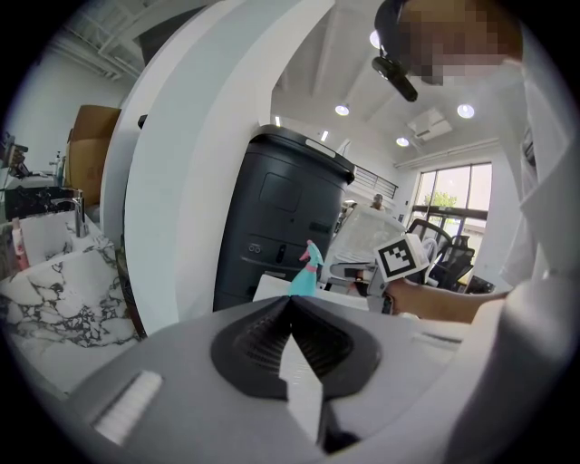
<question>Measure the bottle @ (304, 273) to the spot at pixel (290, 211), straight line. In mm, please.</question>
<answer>About 273 mm, straight-line.</answer>
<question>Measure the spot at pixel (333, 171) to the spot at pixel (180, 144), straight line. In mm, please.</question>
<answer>About 551 mm, straight-line.</answer>
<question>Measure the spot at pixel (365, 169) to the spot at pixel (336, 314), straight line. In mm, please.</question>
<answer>About 6918 mm, straight-line.</answer>
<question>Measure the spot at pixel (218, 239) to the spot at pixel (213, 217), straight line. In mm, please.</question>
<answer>About 113 mm, straight-line.</answer>
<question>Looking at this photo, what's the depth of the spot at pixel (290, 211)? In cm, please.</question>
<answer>55.2 cm.</answer>
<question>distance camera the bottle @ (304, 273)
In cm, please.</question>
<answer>It's about 36.7 cm away.</answer>
